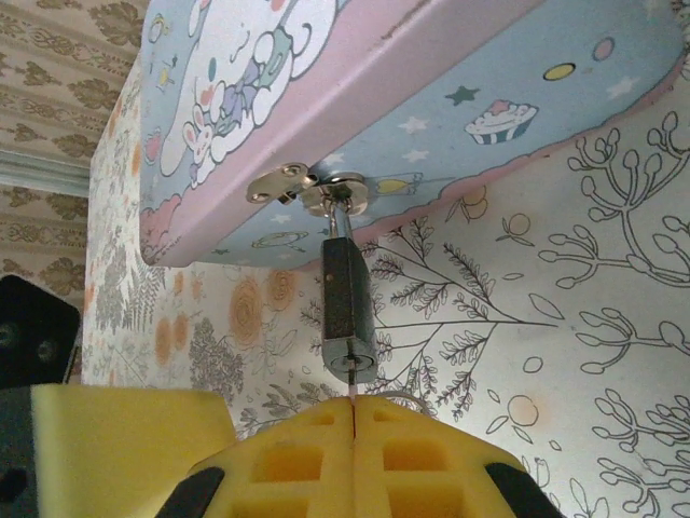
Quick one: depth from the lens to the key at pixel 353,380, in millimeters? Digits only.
101
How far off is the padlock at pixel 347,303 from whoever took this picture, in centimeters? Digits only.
9.6
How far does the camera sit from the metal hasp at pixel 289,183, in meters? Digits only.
0.115
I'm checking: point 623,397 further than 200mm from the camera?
No.
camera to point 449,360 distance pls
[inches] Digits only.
5.6
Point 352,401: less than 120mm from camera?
Yes.
